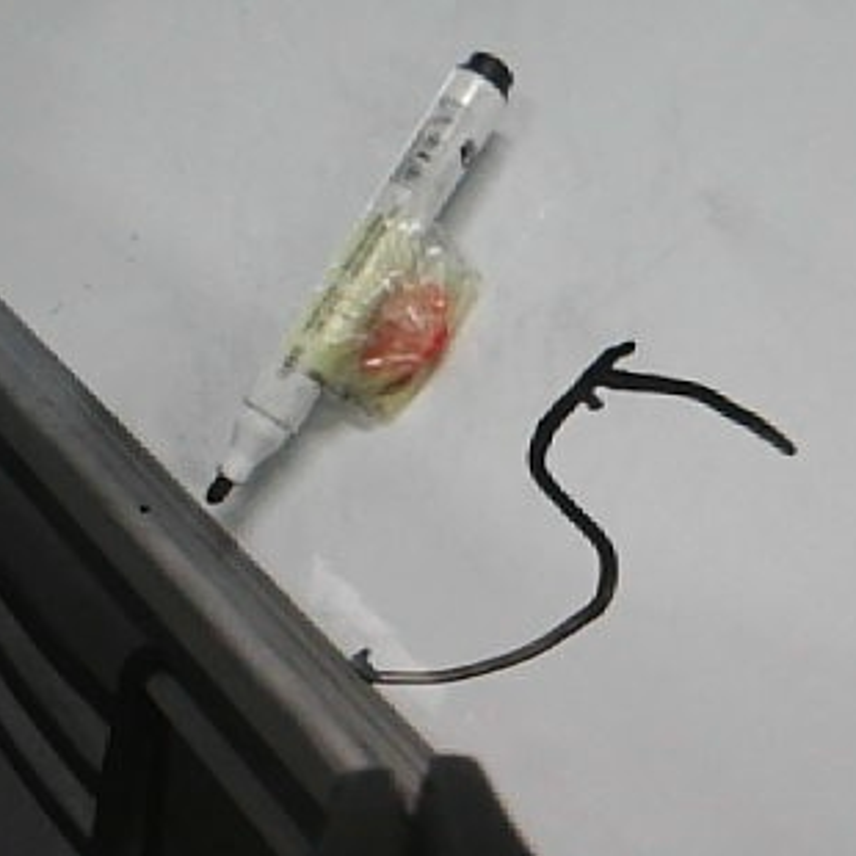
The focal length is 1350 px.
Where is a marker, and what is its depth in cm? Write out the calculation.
Position in the image: (456, 125)
Endpoints: (221, 500), (498, 58)
Size in pixels = sqrt((498 - 221)^2 + (500 - 58)^2) = 522 px
Actual size: about 13.5 cm
Depth = focal length * actual size / size in pixels = 1350 * 13.5 / 522 = 34.9 cm
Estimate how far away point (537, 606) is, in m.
0.301
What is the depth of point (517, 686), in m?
0.297
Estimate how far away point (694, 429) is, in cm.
29.9
